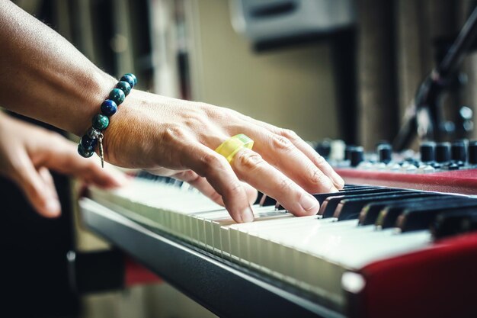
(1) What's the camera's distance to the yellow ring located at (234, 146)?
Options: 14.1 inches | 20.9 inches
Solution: 20.9 inches
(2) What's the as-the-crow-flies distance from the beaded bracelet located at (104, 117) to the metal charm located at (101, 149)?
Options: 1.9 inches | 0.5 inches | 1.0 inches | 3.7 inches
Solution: 1.0 inches
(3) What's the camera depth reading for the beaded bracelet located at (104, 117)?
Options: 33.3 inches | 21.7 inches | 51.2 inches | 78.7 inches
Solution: 21.7 inches
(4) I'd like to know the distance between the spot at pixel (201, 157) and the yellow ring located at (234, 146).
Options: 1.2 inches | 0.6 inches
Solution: 1.2 inches
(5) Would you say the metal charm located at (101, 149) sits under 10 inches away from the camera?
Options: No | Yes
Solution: No
